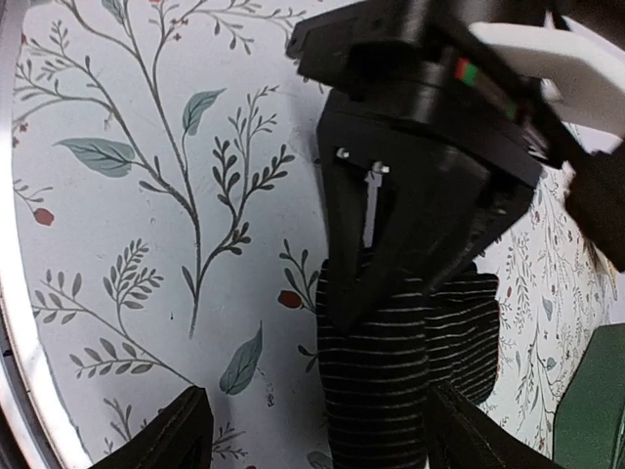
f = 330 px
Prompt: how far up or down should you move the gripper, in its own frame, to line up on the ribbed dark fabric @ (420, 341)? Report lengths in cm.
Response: 0.6 centimeters up

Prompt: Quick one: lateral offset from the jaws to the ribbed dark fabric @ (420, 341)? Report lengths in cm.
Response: 3.6 centimeters to the right

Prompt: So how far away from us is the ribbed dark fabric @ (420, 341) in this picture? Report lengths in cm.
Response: about 10.8 centimeters

